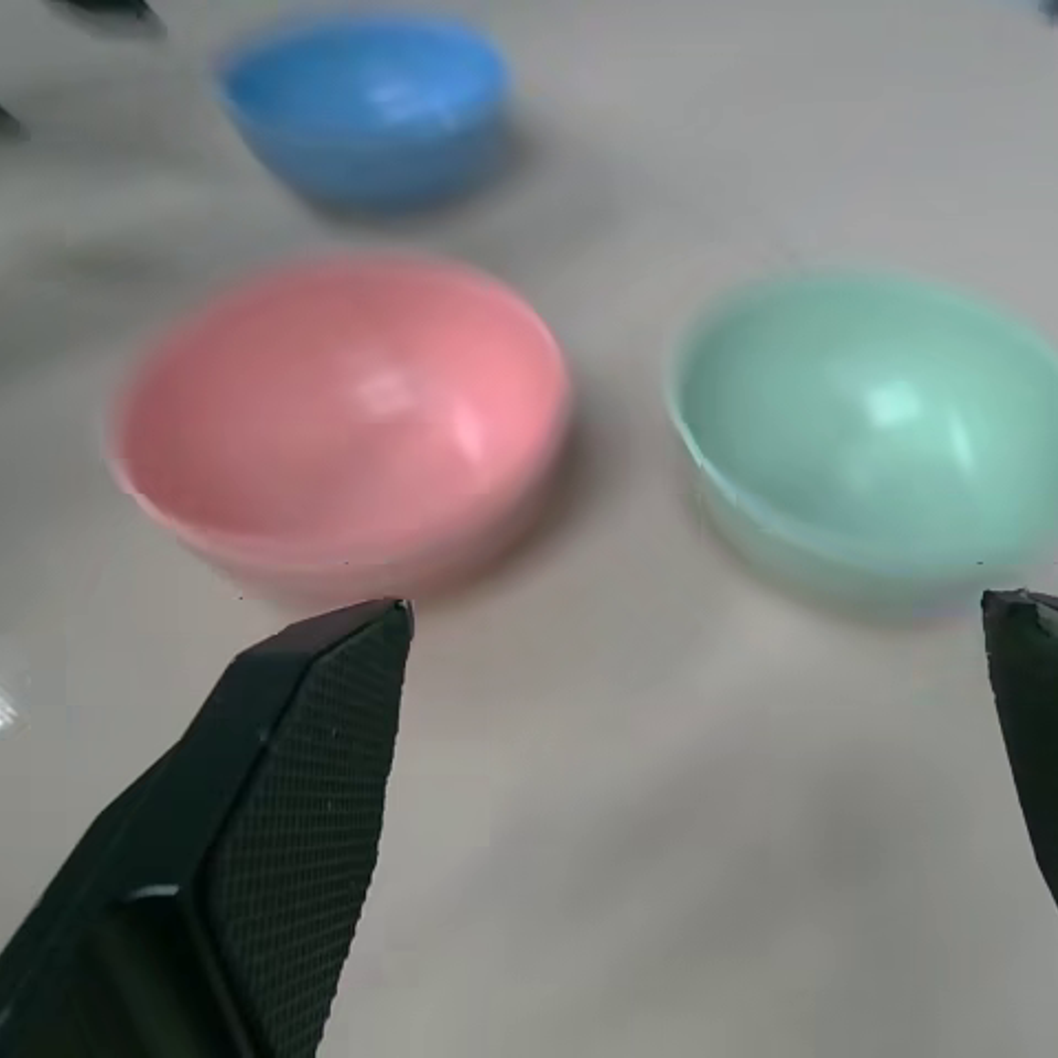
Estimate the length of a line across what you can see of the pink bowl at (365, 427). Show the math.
Actual span ≈ 13.1 cm
Edge pixels: (114, 459), (569, 402)
Apparent span = √((569 − 114)² + (459 − 402)²) = 459 px
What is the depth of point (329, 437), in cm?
30.6
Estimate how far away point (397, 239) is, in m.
0.405
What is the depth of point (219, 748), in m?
0.065
